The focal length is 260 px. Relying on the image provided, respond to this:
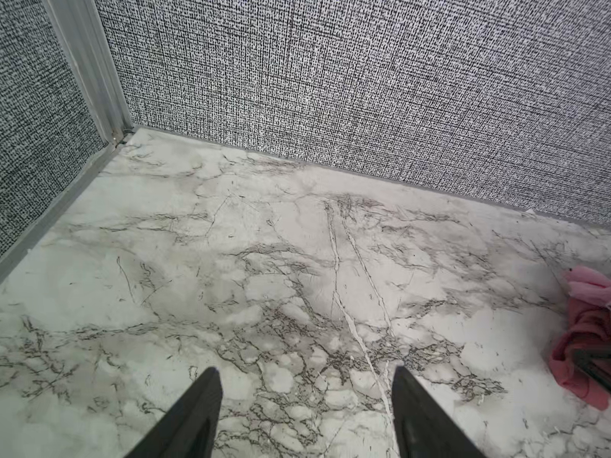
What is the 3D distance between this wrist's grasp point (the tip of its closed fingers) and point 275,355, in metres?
0.184

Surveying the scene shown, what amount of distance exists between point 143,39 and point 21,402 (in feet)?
1.434

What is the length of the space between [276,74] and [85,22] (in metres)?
0.265

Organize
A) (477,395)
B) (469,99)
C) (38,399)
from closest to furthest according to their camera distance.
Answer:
1. (38,399)
2. (477,395)
3. (469,99)

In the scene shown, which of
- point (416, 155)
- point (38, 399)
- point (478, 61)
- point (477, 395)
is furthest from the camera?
point (416, 155)

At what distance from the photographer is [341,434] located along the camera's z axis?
23.1 cm

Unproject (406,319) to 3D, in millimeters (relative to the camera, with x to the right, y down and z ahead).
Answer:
(125, 105, 316)

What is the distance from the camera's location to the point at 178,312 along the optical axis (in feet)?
0.878

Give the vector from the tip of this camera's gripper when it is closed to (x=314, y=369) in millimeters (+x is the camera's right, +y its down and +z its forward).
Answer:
(10, 82, 167)

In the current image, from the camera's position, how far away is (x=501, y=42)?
36.8 centimetres

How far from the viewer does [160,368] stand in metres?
0.234

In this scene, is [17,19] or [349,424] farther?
[17,19]

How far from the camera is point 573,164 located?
490 millimetres

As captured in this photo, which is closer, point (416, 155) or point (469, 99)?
point (469, 99)

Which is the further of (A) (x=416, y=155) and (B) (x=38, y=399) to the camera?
(A) (x=416, y=155)

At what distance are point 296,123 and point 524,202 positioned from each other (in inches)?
19.76

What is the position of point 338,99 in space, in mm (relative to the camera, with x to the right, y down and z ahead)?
(55, -203, 433)

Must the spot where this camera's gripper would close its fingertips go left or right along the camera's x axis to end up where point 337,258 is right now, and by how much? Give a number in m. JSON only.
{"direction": "right", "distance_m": 0.045}

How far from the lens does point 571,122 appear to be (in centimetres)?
43.9

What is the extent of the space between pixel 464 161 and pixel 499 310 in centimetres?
27.0

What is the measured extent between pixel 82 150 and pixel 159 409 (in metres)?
0.411

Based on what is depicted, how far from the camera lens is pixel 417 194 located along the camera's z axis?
0.477 meters

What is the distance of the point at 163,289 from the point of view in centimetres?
27.9

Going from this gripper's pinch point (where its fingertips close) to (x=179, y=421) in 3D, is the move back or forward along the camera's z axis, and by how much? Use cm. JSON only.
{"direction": "back", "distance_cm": 2.8}

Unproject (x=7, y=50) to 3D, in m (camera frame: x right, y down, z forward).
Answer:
(-0.342, -0.191, 0.296)

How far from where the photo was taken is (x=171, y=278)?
0.946ft

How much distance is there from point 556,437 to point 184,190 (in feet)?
1.710
